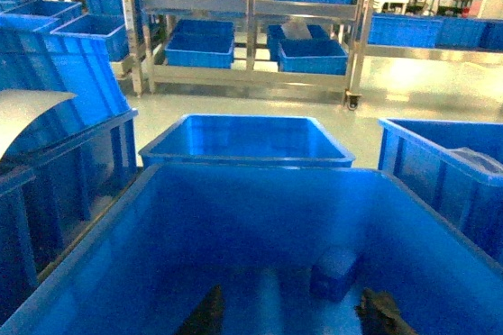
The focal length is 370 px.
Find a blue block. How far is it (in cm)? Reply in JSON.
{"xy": [333, 269], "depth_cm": 46.5}
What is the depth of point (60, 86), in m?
0.584
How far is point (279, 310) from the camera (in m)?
0.454
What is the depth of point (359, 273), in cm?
50.9
